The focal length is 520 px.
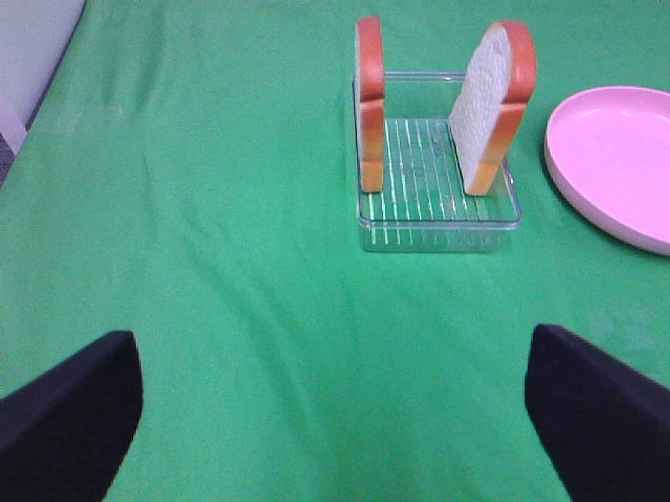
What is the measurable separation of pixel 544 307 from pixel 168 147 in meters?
0.38

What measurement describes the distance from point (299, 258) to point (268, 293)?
0.04 m

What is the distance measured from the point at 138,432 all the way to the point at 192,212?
0.626 feet

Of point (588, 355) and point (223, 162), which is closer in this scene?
point (588, 355)

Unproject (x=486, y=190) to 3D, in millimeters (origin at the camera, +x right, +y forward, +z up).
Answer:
(142, 480, 35)

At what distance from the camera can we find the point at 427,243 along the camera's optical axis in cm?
44.3

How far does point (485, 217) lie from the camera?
1.558 feet

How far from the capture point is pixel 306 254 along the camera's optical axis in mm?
447

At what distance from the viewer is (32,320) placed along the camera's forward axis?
40.1cm

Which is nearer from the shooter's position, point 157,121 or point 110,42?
point 157,121

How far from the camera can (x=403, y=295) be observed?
42.6cm

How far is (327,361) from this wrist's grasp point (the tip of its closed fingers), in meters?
0.28

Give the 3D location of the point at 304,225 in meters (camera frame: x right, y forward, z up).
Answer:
(-0.026, 0.466, 0.003)

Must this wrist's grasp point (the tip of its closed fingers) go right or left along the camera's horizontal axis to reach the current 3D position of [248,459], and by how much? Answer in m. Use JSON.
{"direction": "left", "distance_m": 0.056}

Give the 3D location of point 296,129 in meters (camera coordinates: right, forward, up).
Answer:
(-0.038, 0.541, 0.104)

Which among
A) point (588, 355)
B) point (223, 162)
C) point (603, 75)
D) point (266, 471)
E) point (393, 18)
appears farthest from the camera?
point (393, 18)

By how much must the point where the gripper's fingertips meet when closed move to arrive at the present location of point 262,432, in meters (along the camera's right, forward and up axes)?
(-0.049, 0.238, -0.109)

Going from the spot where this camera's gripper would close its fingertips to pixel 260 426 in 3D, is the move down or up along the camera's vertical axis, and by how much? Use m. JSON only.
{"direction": "down", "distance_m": 0.106}

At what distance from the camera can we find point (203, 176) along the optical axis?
0.50 metres

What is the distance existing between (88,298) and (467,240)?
313 mm

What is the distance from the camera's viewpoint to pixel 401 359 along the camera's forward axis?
15.47 inches

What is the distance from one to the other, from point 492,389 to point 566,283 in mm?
122

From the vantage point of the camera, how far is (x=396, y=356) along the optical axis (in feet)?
1.29

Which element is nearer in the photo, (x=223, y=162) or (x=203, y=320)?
(x=203, y=320)

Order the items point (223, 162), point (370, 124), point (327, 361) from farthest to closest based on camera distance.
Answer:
point (223, 162) → point (370, 124) → point (327, 361)

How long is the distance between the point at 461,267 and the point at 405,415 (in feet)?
0.46

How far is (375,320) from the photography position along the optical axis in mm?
412
